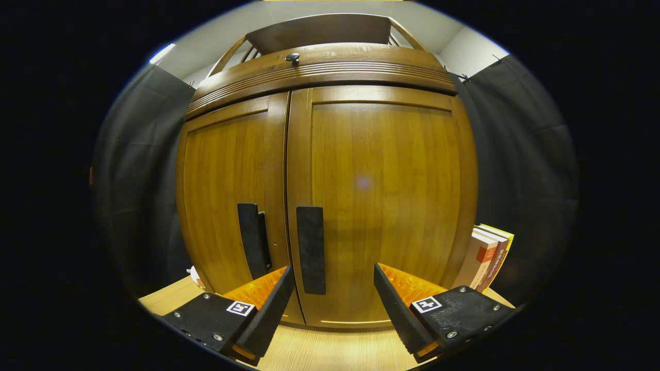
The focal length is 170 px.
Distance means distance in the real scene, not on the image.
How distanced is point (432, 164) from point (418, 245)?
130 mm

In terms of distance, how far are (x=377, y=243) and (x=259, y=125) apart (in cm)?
25.9

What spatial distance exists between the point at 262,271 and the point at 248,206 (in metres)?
0.111

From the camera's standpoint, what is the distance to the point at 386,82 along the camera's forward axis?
18.4 cm

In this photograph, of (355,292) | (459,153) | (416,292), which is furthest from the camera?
(355,292)

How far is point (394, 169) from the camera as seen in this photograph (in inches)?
7.76

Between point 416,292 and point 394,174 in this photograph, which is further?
point 394,174

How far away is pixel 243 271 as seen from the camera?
0.239 metres

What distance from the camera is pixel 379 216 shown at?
0.671ft

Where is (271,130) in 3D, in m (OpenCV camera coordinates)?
(-0.087, -0.096, 0.214)

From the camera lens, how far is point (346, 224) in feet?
0.693

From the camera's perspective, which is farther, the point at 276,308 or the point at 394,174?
the point at 394,174

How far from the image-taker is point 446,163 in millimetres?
185

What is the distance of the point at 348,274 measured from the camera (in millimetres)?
218

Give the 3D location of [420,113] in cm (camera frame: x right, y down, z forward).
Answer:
(12.5, -12.0, 18.4)

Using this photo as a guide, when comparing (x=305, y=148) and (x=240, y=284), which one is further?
(x=240, y=284)

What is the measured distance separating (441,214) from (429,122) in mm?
146

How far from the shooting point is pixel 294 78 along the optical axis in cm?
19.4

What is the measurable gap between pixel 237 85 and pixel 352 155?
25.9 centimetres

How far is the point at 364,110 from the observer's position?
19.4cm

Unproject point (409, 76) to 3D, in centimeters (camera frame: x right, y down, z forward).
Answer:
(12.0, -19.7, 17.5)

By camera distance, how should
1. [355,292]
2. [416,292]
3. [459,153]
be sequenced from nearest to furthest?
1. [416,292]
2. [459,153]
3. [355,292]

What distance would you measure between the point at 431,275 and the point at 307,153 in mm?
291
